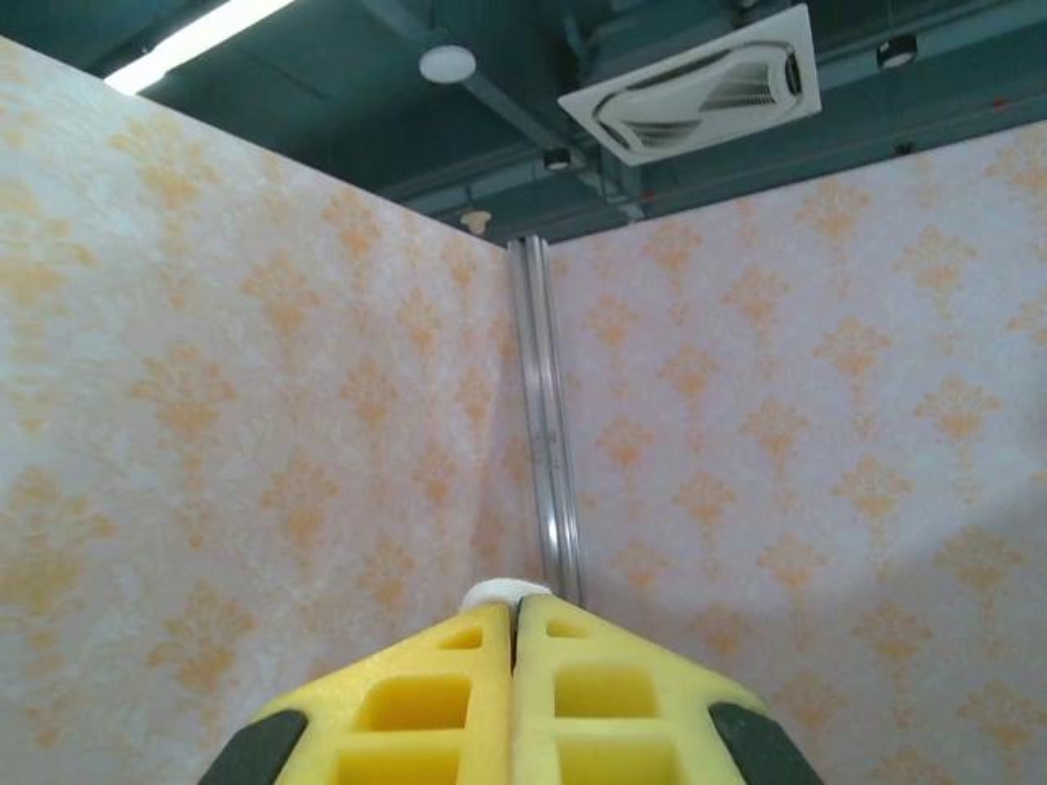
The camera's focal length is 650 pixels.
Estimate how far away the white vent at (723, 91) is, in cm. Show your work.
True size ≈ 93.6 cm
Endpoints: (597, 140), (814, 56)
Size in pixels = √((814 - 597)² + (140 - 56)²) = 233 px
Distance = focal length × true size / size in pixels = 650 × 93.6 / 233 = 261.1 cm
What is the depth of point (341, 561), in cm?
40.7
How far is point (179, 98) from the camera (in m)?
3.580
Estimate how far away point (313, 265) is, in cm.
41.9
